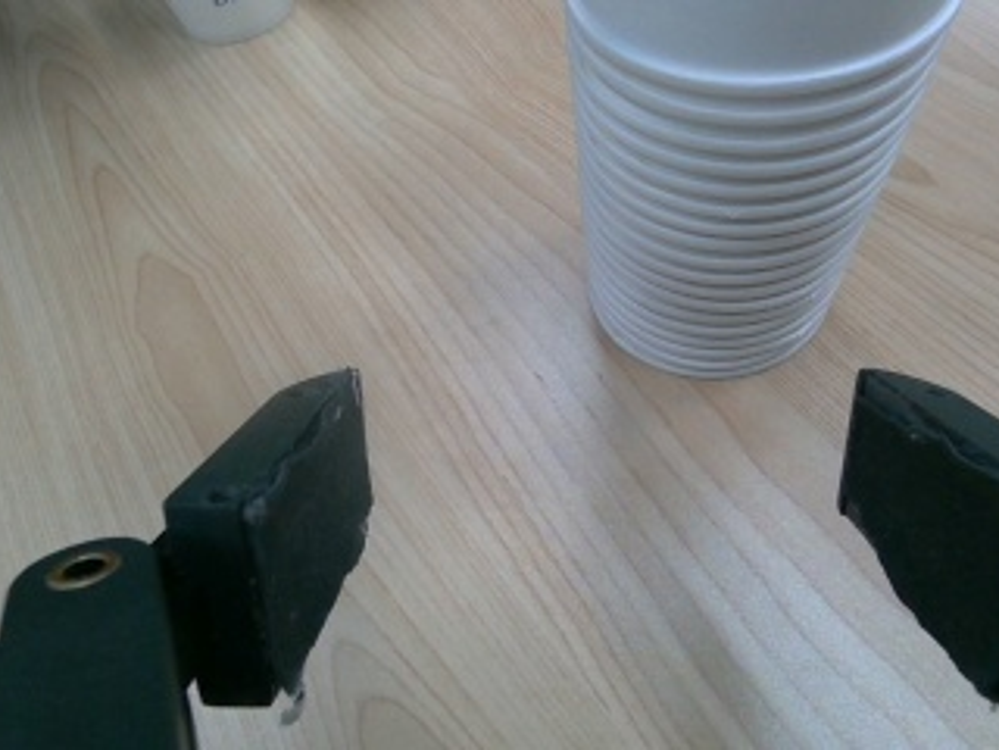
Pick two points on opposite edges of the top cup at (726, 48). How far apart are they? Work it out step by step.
Actual span ≈ 5.5 cm
Edge pixels: (597, 48), (925, 48)
Span in pixels = 925 - 597 = 328 px
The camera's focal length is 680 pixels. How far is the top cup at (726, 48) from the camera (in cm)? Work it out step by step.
Depth = focal length * actual span / span in pixels = 680 * 5.5 / 328 = 11.4 cm
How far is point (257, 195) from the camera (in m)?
0.247
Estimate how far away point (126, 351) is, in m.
0.216
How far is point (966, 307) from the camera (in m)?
0.194
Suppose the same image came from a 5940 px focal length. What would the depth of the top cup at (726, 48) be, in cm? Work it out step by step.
Depth = focal length * actual span / span in pixels = 5940 * 5.5 / 328 = 99.6 cm
